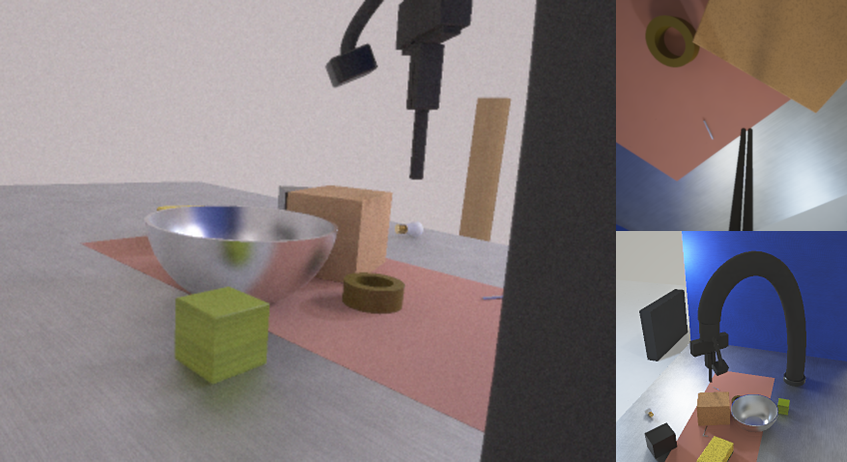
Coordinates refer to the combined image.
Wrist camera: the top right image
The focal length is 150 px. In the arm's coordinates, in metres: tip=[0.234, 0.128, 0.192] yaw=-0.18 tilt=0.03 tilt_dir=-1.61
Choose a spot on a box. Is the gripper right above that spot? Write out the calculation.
Box: at (794, 30)
Where the gripper would land: (749, 86)
Error right in the picture ≈ 0.030 m
Error up in the picture ≈ 0.066 m
Picture right, in the arm's axes = (cos(yaw), sin(yaw)) = (cos(-0.18), sin(-0.18)) = (0.984, -0.179)
Picture up, in the arm's axes = (-sin(yaw), cos(yaw)) = (0.179, 0.984)
Move = error right × picture right + error up × picture up = 0.030 × (0.984, -0.179) + 0.066 × (0.179, 0.984) = (0.041, 0.060) m
Target = tip + move = (0.234, 0.128) + (0.041, 0.060) = (0.275, 0.188) m
Distance to move = √(0.041² + 0.060²) = 0.073 m
Lined up (within 0.02 m)? 0.073 ≥ 0.02, so no
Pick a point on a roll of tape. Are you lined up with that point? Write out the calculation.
Roll of tape: at (660, 46)
Where the gripper would land: (749, 86)
Error right in the picture ≈ -0.097 m
Error up in the picture ≈ 0.049 m
Picture right, in the arm's axes = (cos(yaw), sin(yaw)) = (cos(-0.18), sin(-0.18)) = (0.984, -0.179)
Picture up, in the arm's axes = (-sin(yaw), cos(yaw)) = (0.179, 0.984)
Move = error right × picture right + error up × picture up = -0.097 × (0.984, -0.179) + 0.049 × (0.179, 0.984) = (-0.087, 0.066) m
Target = tip + move = (0.234, 0.128) + (-0.087, 0.066) = (0.147, 0.194) m
Distance to move = √((-0.087)² + 0.066²) = 0.109 m
Lined up (within 0.02 m)? 0.109 ≥ 0.02, so no
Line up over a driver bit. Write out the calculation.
Driver bit: at (708, 129)
Where the gripper would land: (749, 86)
Error right in the picture ≈ -0.059 m
Error up in the picture ≈ -0.067 m
Picture right, in the arm's axes = (cos(yaw), sin(yaw)) = (cos(-0.18), sin(-0.18)) = (0.984, -0.179)
Picture up, in the arm's axes = (-sin(yaw), cos(yaw)) = (0.179, 0.984)
Move = error right × picture right + error up × picture up = -0.059 × (0.984, -0.179) + (-0.067) × (0.179, 0.984) = (-0.070, -0.055) m
Target = tip + move = (0.234, 0.128) + (-0.070, -0.055) = (0.164, 0.073) m
Distance to move = √((-0.070)² + (-0.055)²) = 0.089 m
Lined up to begin with (within 0.02 m)? 0.089 ≥ 0.02, so no
